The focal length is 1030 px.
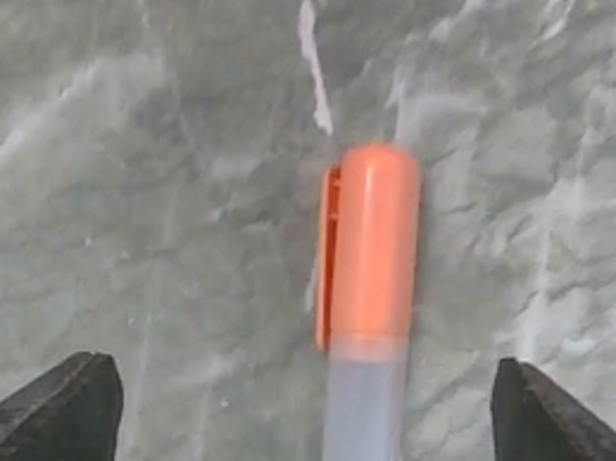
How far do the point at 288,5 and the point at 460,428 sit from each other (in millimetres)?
105

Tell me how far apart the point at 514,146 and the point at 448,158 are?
1.7 cm

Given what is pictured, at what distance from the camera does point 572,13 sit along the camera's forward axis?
0.810 ft

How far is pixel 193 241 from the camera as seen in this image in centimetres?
22.8

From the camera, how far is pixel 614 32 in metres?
0.25

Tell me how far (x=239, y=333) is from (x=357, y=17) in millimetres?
77

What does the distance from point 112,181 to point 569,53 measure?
11.2 centimetres

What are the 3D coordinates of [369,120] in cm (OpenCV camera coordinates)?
(1.5, -2.5, 23.6)

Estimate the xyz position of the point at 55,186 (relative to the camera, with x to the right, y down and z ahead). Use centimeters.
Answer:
(-5.4, -0.9, 22.3)

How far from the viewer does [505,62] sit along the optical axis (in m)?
0.24

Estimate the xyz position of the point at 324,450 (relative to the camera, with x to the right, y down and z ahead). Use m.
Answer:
(0.004, 0.047, 0.221)

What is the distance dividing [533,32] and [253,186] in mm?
77

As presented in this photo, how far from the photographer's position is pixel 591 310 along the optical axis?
24.4cm

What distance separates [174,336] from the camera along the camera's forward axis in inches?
8.91

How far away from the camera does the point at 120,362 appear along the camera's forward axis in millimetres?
224

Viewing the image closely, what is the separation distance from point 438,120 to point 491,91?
0.01 metres

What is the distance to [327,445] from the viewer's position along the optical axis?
8.69 inches

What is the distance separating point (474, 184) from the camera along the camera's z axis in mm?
240
